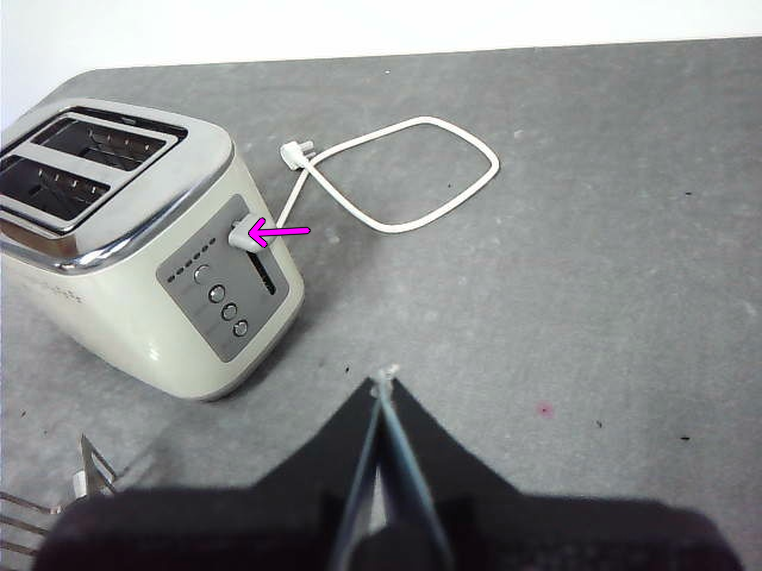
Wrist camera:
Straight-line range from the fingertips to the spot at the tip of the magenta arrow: 26.5 cm.
